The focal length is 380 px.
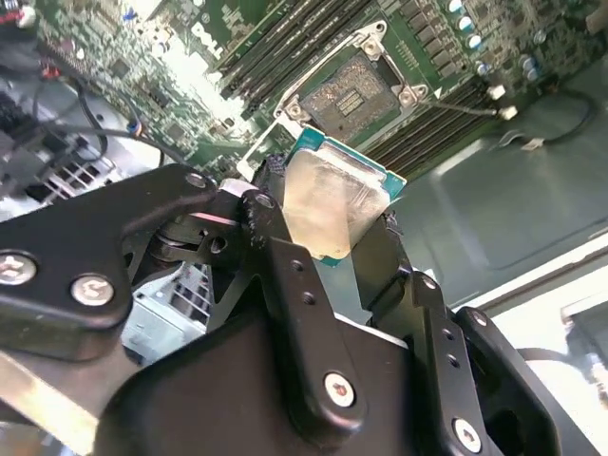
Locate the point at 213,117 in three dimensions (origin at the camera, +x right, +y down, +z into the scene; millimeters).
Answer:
(-70, -86, 297)

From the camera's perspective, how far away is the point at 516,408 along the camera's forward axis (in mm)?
91

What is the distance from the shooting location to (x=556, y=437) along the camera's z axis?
0.080 metres

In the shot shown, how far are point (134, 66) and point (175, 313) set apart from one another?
196 millimetres

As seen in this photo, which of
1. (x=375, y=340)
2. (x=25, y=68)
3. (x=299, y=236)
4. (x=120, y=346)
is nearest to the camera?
(x=120, y=346)

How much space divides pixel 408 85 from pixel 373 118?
3.4 cm

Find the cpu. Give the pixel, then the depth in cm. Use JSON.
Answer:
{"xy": [332, 203], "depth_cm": 14.5}

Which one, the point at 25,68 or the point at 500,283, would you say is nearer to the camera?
the point at 500,283

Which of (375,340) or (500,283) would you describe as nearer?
(375,340)

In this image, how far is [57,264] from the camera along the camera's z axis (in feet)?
0.200

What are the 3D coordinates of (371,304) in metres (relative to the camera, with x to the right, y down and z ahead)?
(0.024, 0.027, 0.131)

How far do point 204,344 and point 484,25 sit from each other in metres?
0.286

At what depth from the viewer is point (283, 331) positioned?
7.0 cm

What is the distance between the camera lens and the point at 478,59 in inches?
10.59

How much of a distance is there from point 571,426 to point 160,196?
0.110m

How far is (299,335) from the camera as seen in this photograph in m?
0.067

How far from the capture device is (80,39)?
0.266m

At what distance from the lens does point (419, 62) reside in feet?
0.888
